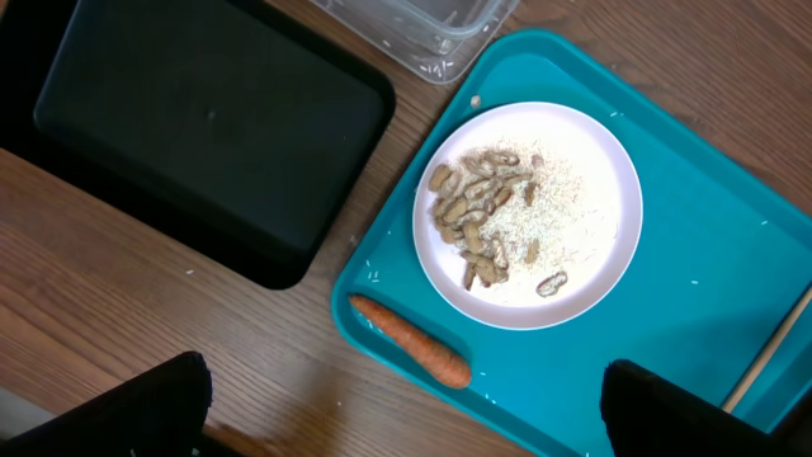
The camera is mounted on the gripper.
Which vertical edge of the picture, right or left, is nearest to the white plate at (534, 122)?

right

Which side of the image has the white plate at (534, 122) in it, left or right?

right

